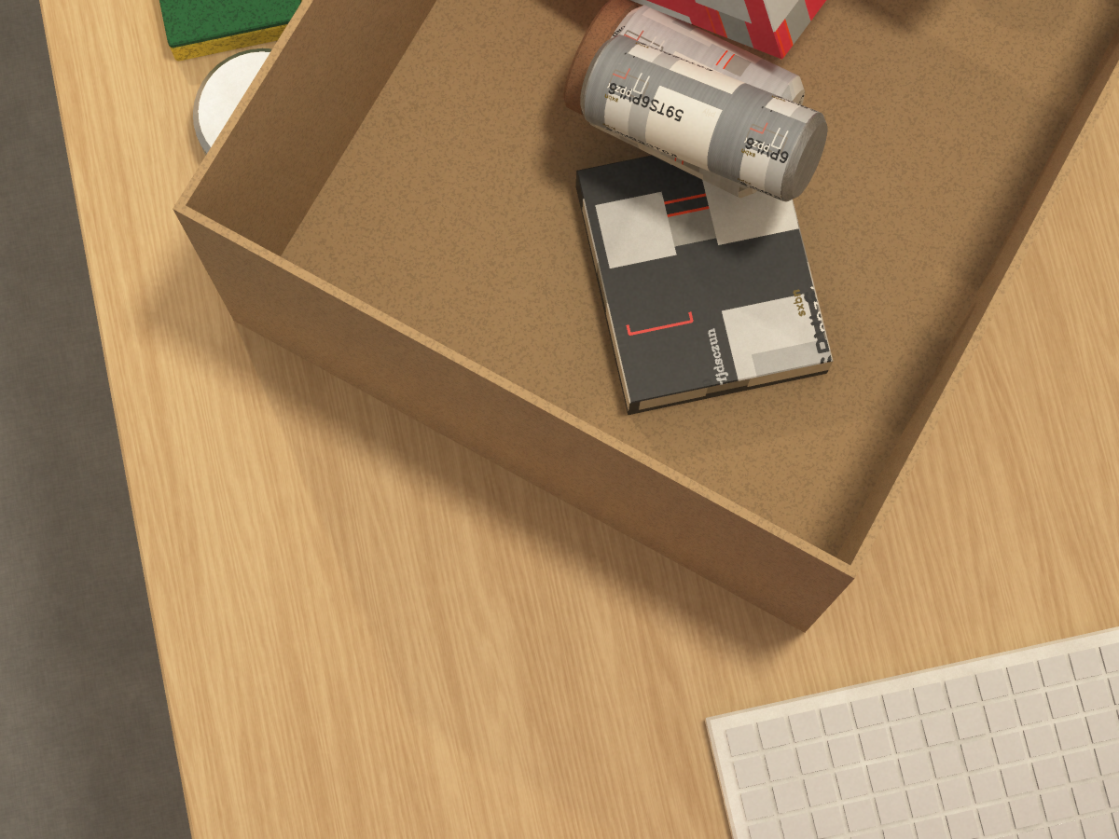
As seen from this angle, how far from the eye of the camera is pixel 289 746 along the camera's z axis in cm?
127.8

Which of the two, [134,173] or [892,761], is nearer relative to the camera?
[892,761]

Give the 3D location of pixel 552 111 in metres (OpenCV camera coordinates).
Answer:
(-0.004, -0.195, 1.364)

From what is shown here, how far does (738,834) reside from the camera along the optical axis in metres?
1.254

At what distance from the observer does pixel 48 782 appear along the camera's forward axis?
2086 mm

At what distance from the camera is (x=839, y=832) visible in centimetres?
125.1

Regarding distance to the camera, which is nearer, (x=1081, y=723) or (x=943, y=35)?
(x=1081, y=723)

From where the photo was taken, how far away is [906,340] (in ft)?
4.368

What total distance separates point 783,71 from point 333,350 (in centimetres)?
31.2

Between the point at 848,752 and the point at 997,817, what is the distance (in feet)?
0.307

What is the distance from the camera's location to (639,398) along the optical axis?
128.9 cm

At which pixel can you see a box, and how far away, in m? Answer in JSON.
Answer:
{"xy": [698, 284], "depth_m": 1.305}

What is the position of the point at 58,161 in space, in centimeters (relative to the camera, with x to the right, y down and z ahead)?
(-51.8, -26.7, 222.6)

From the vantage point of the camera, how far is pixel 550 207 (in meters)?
1.350

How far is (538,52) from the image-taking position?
137.3 cm

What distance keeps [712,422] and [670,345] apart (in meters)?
0.059

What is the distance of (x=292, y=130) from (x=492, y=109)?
0.176m
